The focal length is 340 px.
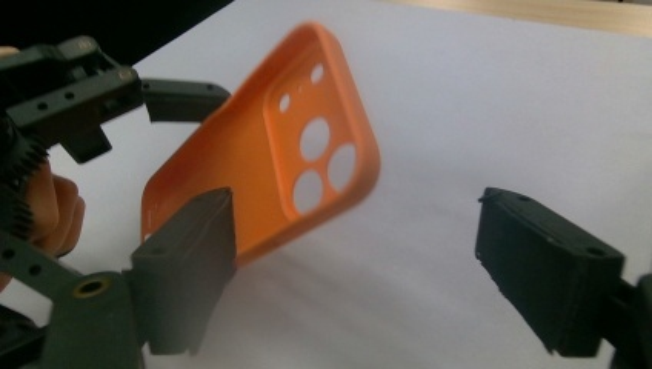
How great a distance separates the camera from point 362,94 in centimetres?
31.4

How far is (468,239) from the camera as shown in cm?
20.5

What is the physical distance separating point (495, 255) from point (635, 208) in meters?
0.178

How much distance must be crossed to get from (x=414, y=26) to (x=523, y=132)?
0.189m

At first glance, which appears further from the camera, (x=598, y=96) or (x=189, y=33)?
(x=189, y=33)

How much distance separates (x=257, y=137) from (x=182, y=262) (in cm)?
9.0

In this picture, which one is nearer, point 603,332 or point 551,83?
point 603,332

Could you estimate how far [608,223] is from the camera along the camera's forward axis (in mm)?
195

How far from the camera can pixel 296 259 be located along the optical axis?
0.219m

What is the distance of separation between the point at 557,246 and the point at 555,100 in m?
0.252

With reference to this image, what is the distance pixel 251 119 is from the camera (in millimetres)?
155

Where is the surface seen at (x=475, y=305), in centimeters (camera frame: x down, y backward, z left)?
(6.6, -18.1, -8.2)

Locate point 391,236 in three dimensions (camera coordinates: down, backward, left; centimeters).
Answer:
(3.4, -21.7, -4.3)

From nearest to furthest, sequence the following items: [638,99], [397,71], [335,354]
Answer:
[335,354]
[638,99]
[397,71]

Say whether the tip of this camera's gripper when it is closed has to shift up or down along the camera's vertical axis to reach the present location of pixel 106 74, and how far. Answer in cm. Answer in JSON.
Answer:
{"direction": "up", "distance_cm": 5.4}

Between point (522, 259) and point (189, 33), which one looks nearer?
point (522, 259)

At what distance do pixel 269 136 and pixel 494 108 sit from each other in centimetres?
20.9

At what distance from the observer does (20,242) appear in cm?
11.3

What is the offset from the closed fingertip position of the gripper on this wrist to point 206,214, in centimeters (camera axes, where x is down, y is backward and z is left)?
(0.1, 2.8, 3.9)

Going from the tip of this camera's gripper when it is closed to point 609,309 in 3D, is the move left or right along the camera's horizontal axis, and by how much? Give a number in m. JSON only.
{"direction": "right", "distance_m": 0.045}

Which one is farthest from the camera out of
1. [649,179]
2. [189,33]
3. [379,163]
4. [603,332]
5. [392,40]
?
[189,33]

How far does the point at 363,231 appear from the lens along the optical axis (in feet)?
0.730

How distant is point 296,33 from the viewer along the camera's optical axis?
0.130 metres

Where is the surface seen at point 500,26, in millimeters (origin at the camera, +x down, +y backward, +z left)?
(-161, -340, -180)

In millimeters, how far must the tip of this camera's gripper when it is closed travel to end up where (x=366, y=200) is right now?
126

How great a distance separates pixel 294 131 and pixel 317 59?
0.097ft

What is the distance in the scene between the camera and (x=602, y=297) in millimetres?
63
